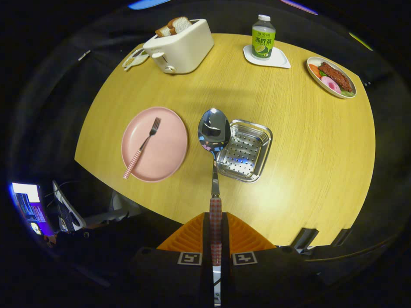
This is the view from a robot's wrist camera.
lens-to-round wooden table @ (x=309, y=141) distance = 27.7 cm
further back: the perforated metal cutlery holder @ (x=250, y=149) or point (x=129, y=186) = point (x=129, y=186)
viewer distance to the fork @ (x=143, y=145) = 36.5 cm
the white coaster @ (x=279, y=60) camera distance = 30.2 cm
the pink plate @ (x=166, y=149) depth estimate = 35.6 cm
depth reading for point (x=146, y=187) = 37.1 cm
